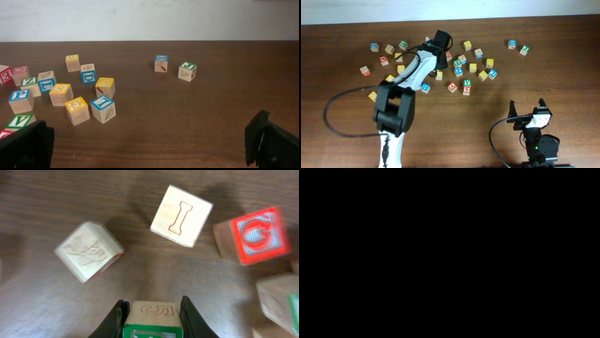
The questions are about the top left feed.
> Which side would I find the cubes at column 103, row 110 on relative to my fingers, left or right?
Left.
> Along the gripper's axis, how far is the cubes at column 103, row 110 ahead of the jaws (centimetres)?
18.0 centimetres.
